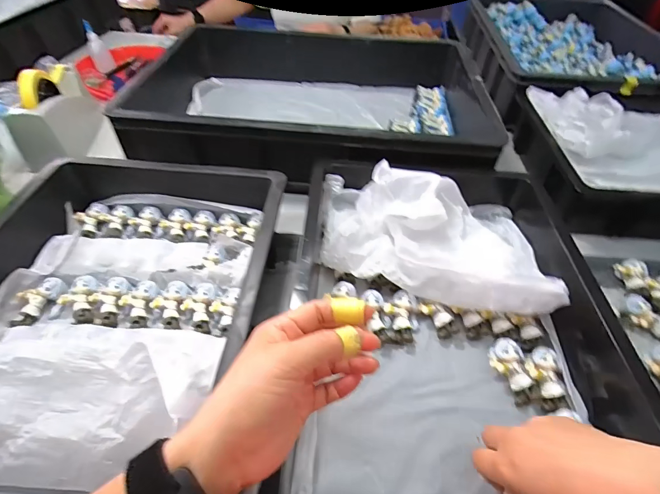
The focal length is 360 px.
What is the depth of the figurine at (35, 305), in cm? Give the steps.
Edge pixels: (57, 277), (10, 326)
True span ≈ 7.7 cm
Span in the image = √((57 - 10)² + (326 - 277)²) = 68 px
Distance from the camera = focal length × true span / span in the image = 360 × 7.7 / 68 = 40.8 cm
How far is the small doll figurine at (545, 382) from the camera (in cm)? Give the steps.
Edge pixels: (535, 347), (558, 409)
True span ≈ 6.9 cm
Span in the image = √((558 - 535)² + (409 - 347)²) = 66 px
Distance from the camera = focal length × true span / span in the image = 360 × 6.9 / 66 = 37.6 cm
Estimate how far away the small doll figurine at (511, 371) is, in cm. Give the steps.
Edge pixels: (493, 343), (531, 399)
True span ≈ 7.2 cm
Span in the image = √((531 - 493)² + (399 - 343)²) = 68 px
Distance from the camera = focal length × true span / span in the image = 360 × 7.2 / 68 = 38.1 cm
